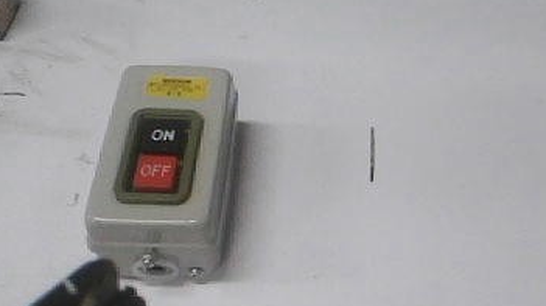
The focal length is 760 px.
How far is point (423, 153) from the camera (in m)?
0.428
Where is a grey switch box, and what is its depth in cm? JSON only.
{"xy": [159, 196], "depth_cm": 33.6}
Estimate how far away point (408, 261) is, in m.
0.383
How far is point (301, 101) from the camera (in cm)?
44.7
